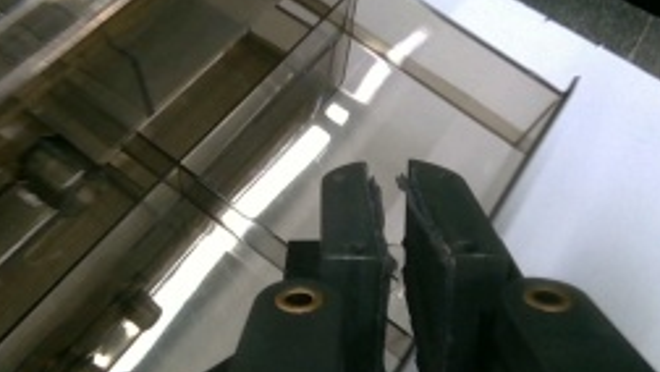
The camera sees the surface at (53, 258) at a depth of 11.5 centimeters.
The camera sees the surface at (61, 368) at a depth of 14.3 centimeters.
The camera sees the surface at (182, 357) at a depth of 16.3 centimeters.
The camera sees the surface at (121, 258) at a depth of 14.1 centimeters.
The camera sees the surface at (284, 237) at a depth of 18.3 centimeters.
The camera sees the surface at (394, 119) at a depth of 21.0 centimeters.
